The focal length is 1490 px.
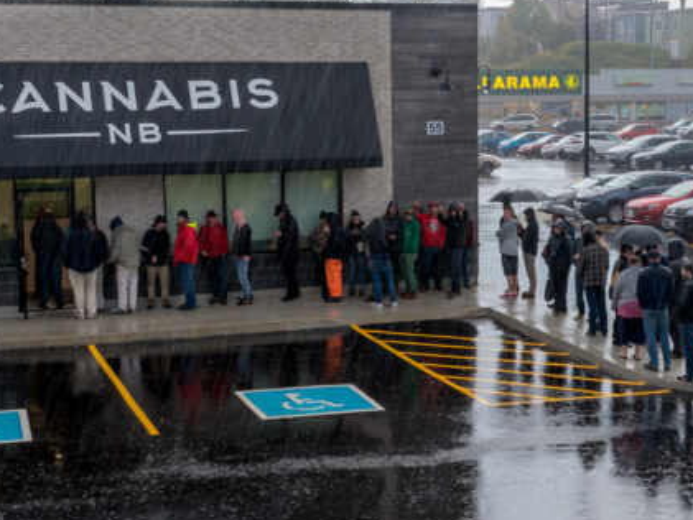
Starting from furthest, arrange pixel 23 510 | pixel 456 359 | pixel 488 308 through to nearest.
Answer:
pixel 488 308 > pixel 456 359 > pixel 23 510

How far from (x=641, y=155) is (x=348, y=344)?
38697mm

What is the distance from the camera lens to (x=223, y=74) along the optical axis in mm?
26981

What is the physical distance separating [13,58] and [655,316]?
12.2 m

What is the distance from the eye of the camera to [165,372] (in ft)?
69.9

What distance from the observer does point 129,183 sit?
2680cm

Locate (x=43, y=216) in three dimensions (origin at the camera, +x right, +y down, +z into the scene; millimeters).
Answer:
(-4999, -716, 25503)

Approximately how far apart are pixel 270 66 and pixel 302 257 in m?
3.56

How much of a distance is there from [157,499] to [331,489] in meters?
1.71

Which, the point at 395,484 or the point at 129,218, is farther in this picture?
the point at 129,218

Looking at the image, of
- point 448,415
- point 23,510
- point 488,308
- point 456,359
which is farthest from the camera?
point 488,308

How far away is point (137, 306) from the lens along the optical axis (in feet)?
86.3

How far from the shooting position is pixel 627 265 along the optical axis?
2095cm

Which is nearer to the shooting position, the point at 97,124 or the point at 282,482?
the point at 282,482

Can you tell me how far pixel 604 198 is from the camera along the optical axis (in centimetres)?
4286

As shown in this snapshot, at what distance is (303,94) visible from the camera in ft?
90.0

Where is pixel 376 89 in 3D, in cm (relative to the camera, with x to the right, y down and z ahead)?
(57, -321, 2821)

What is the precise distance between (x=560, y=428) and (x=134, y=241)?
10.5 metres

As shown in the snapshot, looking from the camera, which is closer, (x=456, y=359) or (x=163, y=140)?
(x=456, y=359)

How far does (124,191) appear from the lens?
26.8 meters

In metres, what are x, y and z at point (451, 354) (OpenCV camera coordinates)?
(1.58, 1.42, 22.25)

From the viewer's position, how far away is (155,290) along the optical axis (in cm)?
2690

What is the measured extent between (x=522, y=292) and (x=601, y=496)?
13268 millimetres
